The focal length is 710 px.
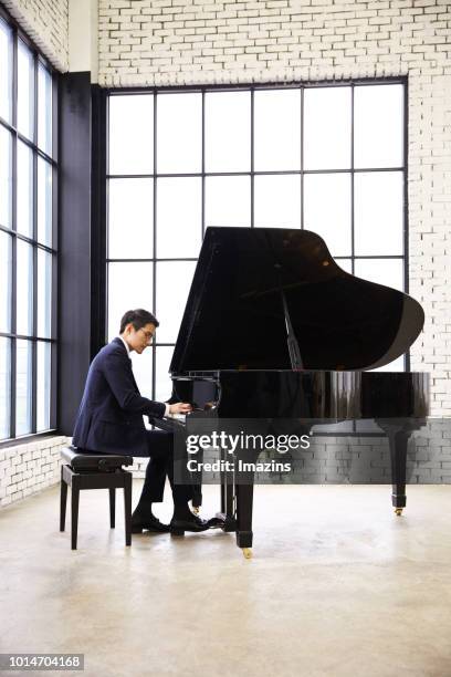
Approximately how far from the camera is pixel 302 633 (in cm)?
262

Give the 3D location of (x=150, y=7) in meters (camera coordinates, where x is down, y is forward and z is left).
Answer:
(-3.12, 6.74, 0.70)

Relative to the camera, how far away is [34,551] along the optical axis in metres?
3.85

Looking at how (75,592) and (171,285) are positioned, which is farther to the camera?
(171,285)

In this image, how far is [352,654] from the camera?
7.92 ft

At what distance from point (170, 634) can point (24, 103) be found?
4.67m

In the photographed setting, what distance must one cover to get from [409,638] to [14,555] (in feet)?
7.03

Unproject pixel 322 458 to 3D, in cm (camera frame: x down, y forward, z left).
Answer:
(110, 657, -89)

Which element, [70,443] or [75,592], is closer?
[75,592]

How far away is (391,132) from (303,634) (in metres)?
5.22

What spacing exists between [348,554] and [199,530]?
0.90 m

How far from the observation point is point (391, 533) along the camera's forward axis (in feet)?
14.2

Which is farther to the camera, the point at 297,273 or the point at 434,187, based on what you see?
the point at 434,187

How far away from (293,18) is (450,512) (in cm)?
458

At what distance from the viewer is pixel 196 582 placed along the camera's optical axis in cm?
328

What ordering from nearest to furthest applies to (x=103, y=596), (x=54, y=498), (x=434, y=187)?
(x=103, y=596), (x=54, y=498), (x=434, y=187)

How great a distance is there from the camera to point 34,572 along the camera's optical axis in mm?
3438

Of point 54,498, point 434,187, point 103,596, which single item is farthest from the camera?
point 434,187

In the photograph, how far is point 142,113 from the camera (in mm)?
6875

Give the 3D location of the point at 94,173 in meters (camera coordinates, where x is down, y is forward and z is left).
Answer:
(-1.57, 6.81, 1.25)

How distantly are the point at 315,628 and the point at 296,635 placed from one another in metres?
0.11

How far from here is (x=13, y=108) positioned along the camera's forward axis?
554 cm

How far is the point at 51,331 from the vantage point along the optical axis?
6488 mm
